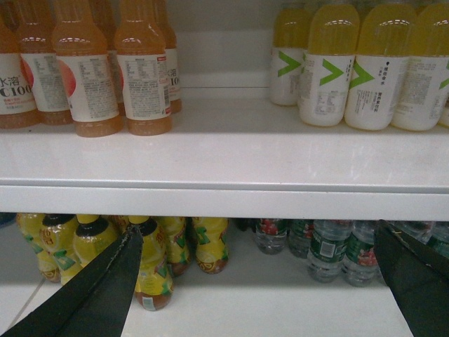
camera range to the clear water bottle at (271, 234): 574 mm
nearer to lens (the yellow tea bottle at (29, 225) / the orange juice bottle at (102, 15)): the orange juice bottle
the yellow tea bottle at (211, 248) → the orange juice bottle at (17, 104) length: 382 mm
